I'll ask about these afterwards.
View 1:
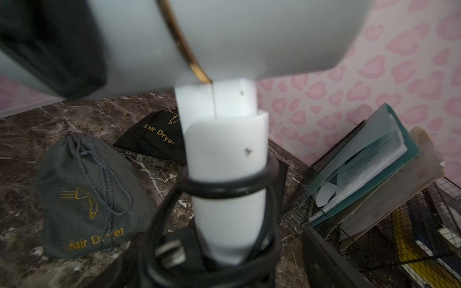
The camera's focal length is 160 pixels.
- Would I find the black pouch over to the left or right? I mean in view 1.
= left
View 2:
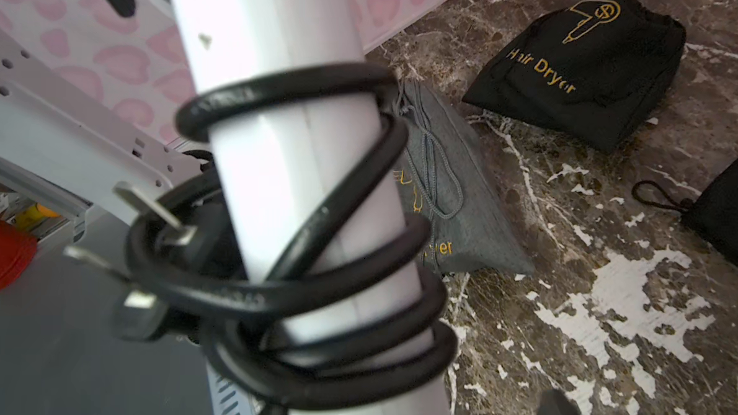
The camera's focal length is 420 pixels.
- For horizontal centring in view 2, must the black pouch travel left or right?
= left
